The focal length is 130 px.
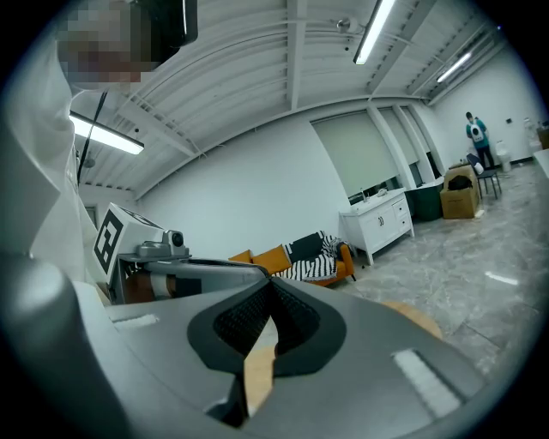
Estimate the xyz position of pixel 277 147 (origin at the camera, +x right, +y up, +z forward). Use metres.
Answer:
(0.093, 1.177, 2.102)

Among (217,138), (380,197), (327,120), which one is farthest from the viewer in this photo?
(327,120)

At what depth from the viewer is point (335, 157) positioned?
213.7cm

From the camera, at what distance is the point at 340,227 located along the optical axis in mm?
1987

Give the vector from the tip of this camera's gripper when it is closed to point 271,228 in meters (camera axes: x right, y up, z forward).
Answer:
(-0.004, -0.155, 1.953)

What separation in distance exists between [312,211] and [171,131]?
2461 mm

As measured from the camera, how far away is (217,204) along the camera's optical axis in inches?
83.41

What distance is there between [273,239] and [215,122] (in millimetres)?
2140

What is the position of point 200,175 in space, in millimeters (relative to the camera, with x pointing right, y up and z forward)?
(-1317, 738, 2147)

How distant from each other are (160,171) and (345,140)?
11.938ft

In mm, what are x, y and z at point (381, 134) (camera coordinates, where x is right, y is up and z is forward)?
(2486, 1855, 2135)

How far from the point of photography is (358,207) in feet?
5.69

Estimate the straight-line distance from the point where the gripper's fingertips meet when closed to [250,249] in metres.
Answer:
2.04

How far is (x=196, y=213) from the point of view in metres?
2.13

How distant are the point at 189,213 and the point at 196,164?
3.057 ft

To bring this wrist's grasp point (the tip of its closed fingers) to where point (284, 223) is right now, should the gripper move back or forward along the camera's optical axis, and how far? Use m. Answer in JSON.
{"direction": "forward", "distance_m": 1.946}

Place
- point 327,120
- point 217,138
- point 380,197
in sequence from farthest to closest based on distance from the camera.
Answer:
point 327,120 → point 217,138 → point 380,197

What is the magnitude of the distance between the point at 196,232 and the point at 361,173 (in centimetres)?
325.5

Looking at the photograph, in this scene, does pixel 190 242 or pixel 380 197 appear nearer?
pixel 380 197

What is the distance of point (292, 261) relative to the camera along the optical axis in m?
1.89

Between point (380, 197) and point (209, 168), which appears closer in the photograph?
point (380, 197)

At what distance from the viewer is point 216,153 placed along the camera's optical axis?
2142mm

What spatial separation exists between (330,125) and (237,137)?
186.2 centimetres

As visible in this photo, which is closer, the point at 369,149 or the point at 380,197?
the point at 380,197

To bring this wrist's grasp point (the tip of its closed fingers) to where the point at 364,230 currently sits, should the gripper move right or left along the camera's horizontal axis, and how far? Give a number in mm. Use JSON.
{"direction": "right", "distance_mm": 1229}

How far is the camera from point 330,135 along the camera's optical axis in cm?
216.3

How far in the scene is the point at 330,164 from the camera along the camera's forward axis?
2.06m
